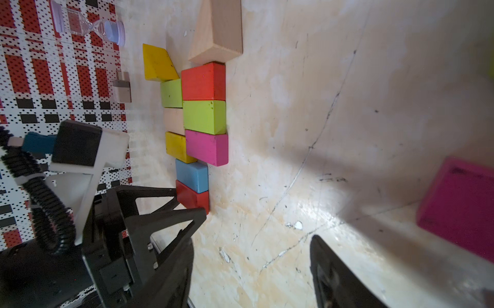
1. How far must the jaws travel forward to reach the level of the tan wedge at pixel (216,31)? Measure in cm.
8.4 centimeters ahead.
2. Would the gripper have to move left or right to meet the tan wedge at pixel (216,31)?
Left.
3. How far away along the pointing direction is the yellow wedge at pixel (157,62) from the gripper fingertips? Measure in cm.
It's 17.7 centimeters.
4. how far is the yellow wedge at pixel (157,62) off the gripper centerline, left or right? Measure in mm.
Roughly 116 millimeters left for the yellow wedge at pixel (157,62).
